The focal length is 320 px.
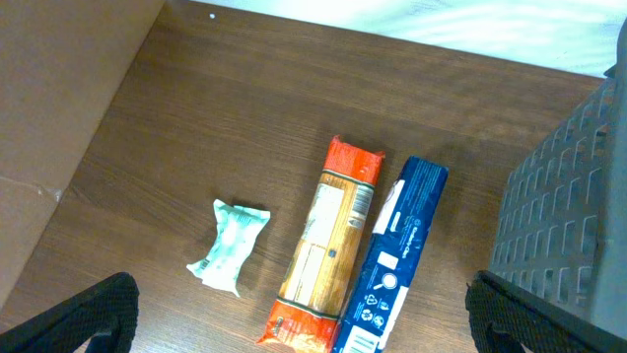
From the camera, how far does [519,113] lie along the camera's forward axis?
19.09 inches

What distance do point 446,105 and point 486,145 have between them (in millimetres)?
87

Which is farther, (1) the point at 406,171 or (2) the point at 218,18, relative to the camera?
(2) the point at 218,18

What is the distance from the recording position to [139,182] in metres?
0.520

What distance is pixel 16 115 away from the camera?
0.431m

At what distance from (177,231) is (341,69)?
14.61 inches

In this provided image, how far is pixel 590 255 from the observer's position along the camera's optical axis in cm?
19.2

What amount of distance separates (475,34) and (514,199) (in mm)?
266

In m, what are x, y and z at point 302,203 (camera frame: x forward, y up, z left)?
(0.481, -0.041, 0.017)

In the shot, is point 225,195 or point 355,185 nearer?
point 355,185

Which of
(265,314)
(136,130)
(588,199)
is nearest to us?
(588,199)

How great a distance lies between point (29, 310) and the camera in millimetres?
478

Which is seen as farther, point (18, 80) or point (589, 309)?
point (18, 80)

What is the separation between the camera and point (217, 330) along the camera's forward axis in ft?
1.447

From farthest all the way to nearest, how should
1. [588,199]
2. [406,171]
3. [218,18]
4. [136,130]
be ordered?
[218,18] > [136,130] > [406,171] > [588,199]

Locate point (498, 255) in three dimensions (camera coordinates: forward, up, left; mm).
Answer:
(387, -97, -226)

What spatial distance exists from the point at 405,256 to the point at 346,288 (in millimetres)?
94

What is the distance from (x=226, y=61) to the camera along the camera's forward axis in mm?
572

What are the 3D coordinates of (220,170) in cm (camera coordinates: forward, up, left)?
(51.2, 1.0, 14.8)

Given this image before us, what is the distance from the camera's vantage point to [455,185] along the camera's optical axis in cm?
46.4

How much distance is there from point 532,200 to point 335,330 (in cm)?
26.3

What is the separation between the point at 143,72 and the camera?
58.5cm

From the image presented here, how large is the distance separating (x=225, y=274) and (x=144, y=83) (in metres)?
0.384
